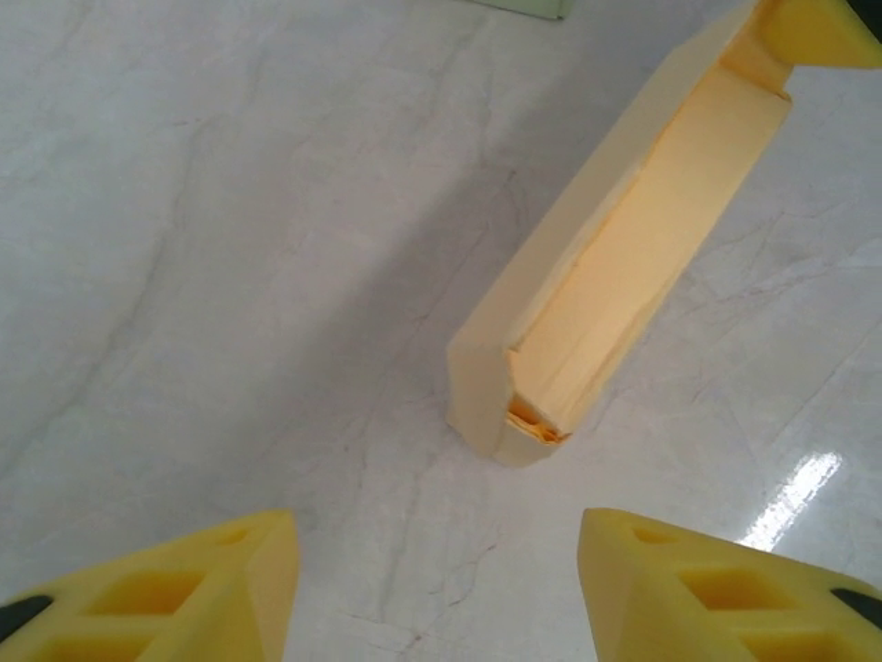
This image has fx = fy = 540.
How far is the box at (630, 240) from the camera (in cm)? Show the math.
Physical span ≈ 4.5 cm
Edges: (564, 192), (678, 275)
Span in pixels = √((678 − 564)² + (275 − 192)²) = 141 px
Depth = focal length × physical span ÷ span in pixels = 540 × 4.5 ÷ 141 = 17.2 cm
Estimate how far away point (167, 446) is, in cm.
26.6
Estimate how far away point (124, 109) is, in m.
0.33
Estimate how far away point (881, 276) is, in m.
0.27
